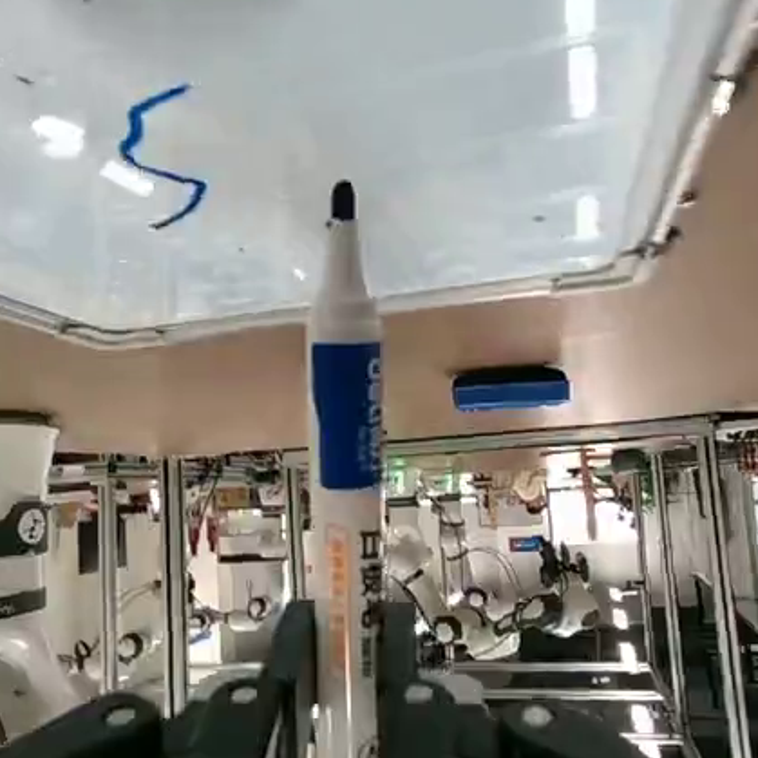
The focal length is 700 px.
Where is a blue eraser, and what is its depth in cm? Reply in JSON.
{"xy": [498, 386], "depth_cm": 64.6}
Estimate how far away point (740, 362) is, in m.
0.68
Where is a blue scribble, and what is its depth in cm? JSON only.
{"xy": [152, 102], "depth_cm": 17.0}
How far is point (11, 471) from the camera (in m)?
0.73
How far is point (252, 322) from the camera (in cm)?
37.1
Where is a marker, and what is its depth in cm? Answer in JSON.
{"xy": [344, 558], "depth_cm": 13.7}
